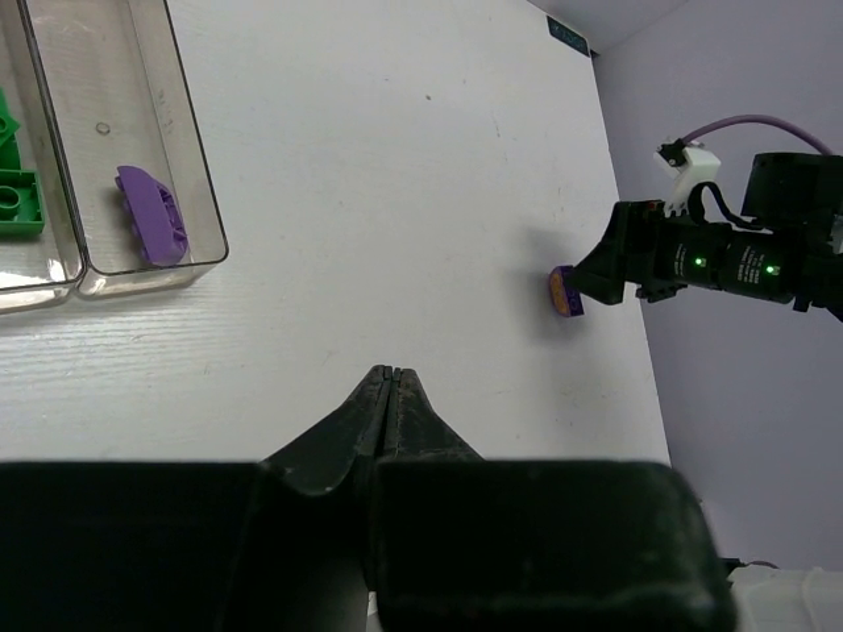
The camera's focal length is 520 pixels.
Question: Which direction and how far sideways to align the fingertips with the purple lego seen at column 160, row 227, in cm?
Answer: left: 15.5 centimetres

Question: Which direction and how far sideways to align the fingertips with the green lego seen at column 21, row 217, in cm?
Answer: left: 22.3 centimetres

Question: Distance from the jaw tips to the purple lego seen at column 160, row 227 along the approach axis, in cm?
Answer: roughly 16.9 centimetres

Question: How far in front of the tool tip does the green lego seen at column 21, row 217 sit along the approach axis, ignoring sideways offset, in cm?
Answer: roughly 15.1 centimetres

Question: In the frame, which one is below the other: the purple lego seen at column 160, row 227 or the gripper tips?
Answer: the gripper tips

